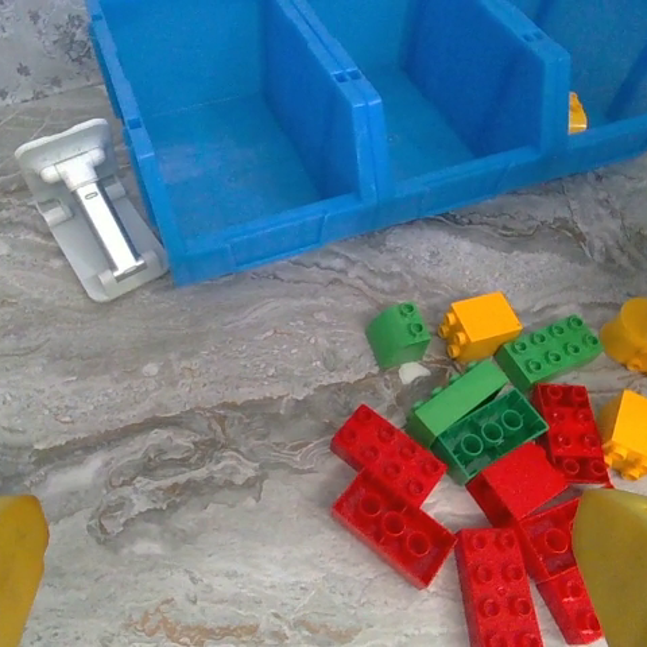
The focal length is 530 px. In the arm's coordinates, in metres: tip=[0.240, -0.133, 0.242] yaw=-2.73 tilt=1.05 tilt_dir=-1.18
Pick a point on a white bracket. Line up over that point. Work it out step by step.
White bracket: pixel (92, 208)
Going straight down, the gripper lands at: (294, 634)
Offset right in the picture ≈ -0.142 m
Offset up in the picture ≈ 0.249 m
Picture right, in the arm's axes = (cos(yaw), sin(yaw)) = (cos(-2.73), sin(-2.73)) = (-0.916, -0.400)
Picture up, in the arm's axes = (-sin(yaw), cos(yaw)) = (0.400, -0.916)
Move = offset right * picture right + offset up * picture up = -0.142 * (-0.916, -0.400) + 0.249 * (0.400, -0.916) = (0.230, -0.171) m
New position = tip + move = (0.240, -0.133) + (0.230, -0.171) = (0.470, -0.304) m
Distance to move = sqrt(0.230^2 + (-0.171)^2) = 0.287 m
Lined up to begin with (within 0.02 m)? 0.287 >= 0.02, so no
